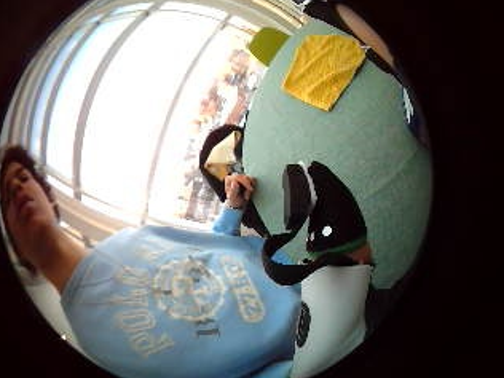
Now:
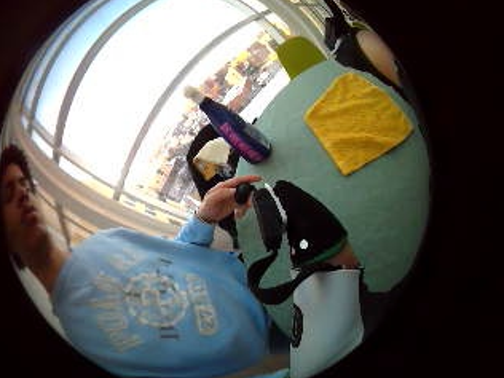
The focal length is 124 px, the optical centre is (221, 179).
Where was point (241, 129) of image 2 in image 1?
moved
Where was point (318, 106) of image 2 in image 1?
[290, 74]
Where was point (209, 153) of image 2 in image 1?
[218, 157]
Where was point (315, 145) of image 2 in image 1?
[297, 105]
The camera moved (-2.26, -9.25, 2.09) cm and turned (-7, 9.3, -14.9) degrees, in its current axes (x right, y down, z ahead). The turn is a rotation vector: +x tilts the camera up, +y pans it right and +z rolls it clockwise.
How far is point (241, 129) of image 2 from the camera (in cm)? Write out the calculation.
Match in image 1: it moved, so can't triangulate
Estimated depth ≈ 32.8 cm
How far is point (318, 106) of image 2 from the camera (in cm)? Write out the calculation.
Match in image 1: (290, 74)
Lens distortion: too large to triangulate
Estimated depth ≈ 25.5 cm
